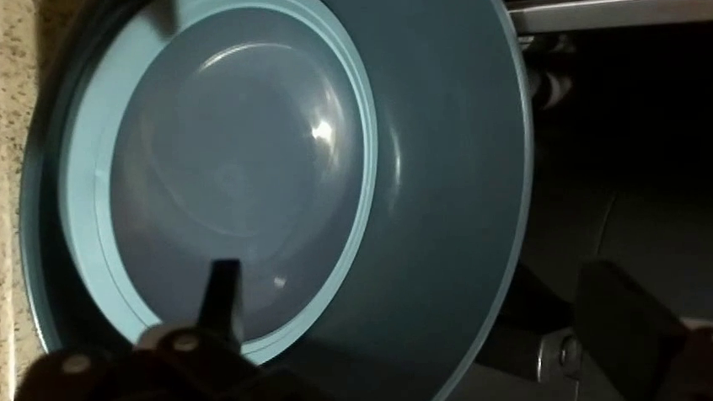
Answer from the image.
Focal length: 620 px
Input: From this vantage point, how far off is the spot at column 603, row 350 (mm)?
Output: Roughly 152 millimeters from the viewpoint.
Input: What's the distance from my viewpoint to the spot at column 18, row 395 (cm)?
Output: Depth: 9.3 centimeters.
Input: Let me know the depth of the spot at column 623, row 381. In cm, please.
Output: The camera is 14.3 centimeters from the spot at column 623, row 381.
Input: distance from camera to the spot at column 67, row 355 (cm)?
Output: 10.1 centimeters.
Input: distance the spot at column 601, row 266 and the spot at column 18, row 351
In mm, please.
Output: I get 304 millimeters.
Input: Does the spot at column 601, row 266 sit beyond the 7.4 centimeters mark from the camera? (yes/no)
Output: Yes.
